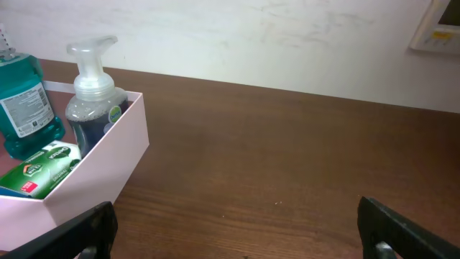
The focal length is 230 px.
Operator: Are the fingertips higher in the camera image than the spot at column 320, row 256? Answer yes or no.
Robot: Yes.
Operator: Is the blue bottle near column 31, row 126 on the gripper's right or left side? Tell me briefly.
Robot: Pretty sure it's left.
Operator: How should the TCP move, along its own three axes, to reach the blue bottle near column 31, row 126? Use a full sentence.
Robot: You'd move 265 mm to the left, 54 mm down and 209 mm forward.
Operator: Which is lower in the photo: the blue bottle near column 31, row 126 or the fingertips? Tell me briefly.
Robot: In the photo, the fingertips appear lower than the blue bottle near column 31, row 126.
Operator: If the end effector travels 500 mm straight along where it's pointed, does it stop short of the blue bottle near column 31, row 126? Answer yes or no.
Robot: no
